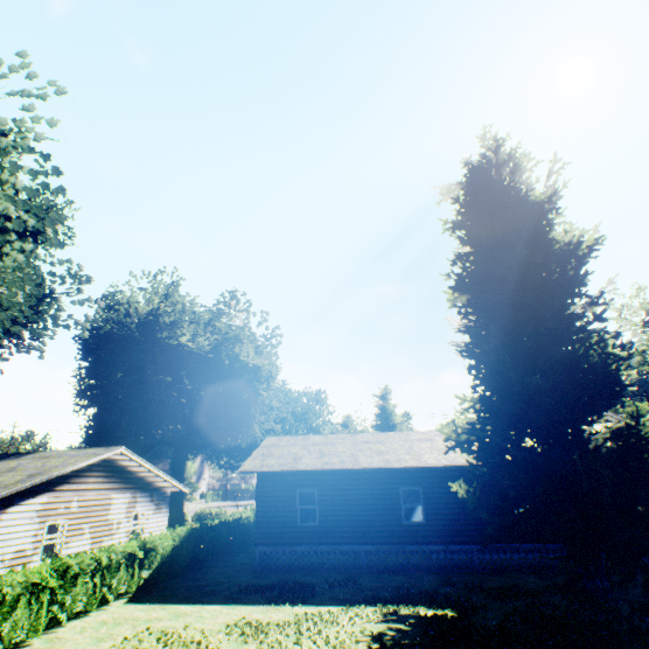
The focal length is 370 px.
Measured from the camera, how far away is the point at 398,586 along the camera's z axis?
1419 centimetres

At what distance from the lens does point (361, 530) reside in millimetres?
17357

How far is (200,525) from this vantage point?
19.2 meters

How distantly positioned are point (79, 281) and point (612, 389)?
26.5 m

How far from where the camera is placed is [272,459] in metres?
19.2

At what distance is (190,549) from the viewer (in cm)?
1796

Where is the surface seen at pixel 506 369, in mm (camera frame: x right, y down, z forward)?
(7289, 1870, 15420)

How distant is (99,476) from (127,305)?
19.7m

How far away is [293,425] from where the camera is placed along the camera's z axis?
39.3 m

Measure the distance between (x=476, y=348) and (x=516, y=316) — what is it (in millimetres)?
2039

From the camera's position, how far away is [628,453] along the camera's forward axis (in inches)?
496

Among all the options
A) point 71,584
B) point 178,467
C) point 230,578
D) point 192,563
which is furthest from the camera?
point 178,467

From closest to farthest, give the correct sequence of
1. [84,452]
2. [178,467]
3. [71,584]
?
[71,584] → [84,452] → [178,467]

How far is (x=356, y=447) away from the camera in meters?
20.6

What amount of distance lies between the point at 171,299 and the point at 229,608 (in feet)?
78.0

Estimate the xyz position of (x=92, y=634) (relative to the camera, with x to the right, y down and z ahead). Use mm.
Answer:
(-6688, 8957, 10056)

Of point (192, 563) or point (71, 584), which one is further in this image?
point (192, 563)

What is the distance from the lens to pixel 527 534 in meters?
14.2

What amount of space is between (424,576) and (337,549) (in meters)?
3.90

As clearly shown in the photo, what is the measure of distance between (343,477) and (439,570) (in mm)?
5676

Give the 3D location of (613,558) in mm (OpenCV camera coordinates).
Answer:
(9383, 7669, 12354)

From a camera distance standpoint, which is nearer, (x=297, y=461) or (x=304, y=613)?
(x=304, y=613)

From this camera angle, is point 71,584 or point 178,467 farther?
point 178,467
